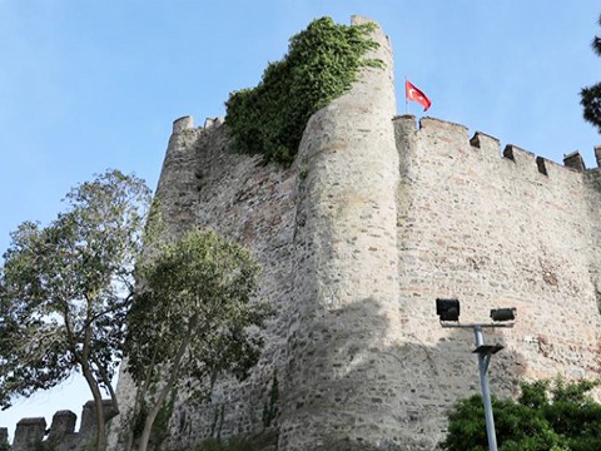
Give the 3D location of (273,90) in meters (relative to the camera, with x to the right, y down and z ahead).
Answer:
(-0.78, -3.94, 20.31)

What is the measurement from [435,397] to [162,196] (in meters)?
11.7

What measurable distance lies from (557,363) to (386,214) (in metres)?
5.71

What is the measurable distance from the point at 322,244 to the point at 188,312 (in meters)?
3.29

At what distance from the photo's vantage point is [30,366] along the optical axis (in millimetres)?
13660

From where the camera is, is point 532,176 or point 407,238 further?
point 532,176

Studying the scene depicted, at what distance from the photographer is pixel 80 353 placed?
13668mm

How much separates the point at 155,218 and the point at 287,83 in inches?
265

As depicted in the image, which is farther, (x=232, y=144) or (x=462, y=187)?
(x=232, y=144)

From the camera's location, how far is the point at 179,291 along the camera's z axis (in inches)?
546

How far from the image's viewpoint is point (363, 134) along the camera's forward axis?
17.1 metres

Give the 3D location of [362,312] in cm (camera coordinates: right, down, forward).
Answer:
(129, 181, 1432)

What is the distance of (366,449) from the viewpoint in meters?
12.6

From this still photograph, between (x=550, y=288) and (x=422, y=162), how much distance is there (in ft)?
15.7

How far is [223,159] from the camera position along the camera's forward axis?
2223cm

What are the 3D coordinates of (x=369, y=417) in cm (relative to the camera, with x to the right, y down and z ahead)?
(132, 364, 1307)

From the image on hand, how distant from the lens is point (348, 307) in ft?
47.0

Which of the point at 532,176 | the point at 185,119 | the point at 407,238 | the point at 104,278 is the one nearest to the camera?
the point at 104,278

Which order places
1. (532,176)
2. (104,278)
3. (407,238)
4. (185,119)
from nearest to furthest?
(104,278)
(407,238)
(532,176)
(185,119)

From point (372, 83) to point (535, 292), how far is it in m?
6.92

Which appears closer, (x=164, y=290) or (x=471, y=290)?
(x=164, y=290)

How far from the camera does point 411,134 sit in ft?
59.6

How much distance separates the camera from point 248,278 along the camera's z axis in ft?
47.1
